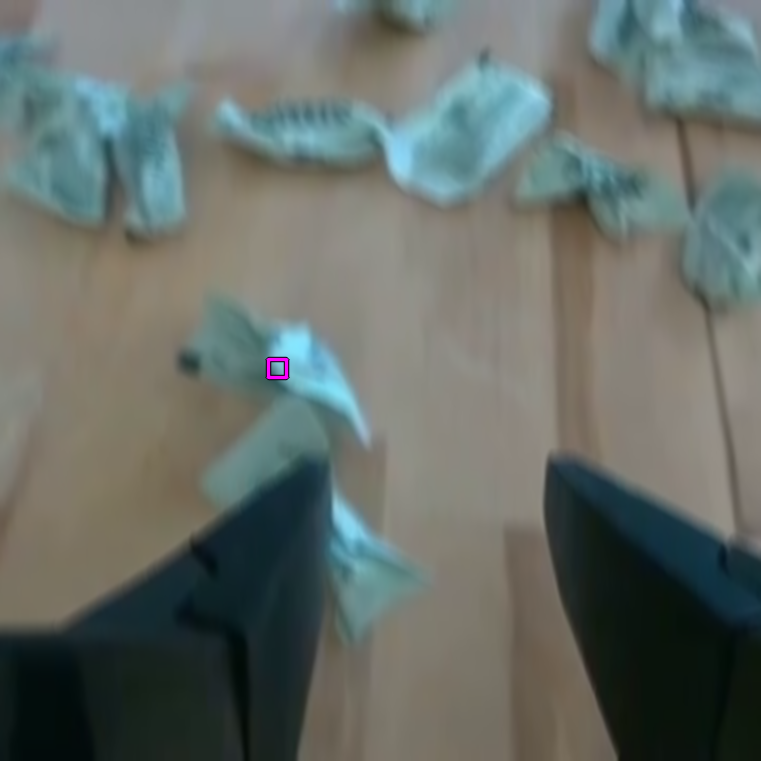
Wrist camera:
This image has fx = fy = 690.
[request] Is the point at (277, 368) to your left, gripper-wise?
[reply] Yes
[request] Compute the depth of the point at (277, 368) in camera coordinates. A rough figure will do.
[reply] About 16 cm
